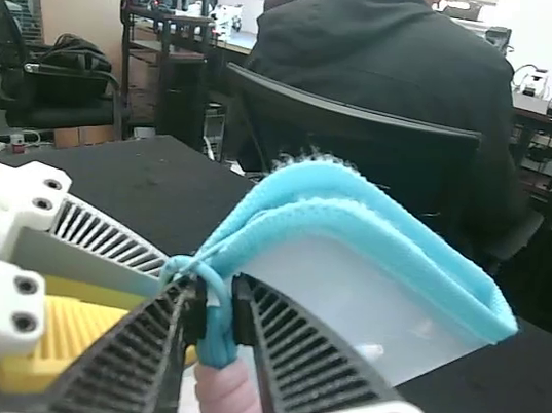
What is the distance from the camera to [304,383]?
0.299ft

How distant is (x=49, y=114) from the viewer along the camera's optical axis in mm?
1780

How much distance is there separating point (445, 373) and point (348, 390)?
1.050ft

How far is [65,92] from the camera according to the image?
6.064 feet

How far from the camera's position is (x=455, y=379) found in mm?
367

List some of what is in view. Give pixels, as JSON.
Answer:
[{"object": "pouch", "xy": [339, 292]}]

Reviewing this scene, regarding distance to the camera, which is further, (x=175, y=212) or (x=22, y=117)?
(x=22, y=117)

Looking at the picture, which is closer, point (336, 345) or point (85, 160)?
point (336, 345)

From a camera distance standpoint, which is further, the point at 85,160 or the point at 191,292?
the point at 85,160

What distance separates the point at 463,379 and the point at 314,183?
284 millimetres

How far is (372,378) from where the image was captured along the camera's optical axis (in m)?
0.09

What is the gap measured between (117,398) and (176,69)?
87.36 inches

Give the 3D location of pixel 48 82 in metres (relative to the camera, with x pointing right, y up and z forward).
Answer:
(-0.902, 0.492, 1.808)

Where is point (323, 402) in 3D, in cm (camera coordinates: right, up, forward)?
(0.9, -3.6, 8.7)

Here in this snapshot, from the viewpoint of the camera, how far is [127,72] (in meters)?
2.26

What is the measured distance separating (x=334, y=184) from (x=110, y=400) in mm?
103

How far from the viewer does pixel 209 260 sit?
5.47 inches

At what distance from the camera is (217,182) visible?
60.8cm
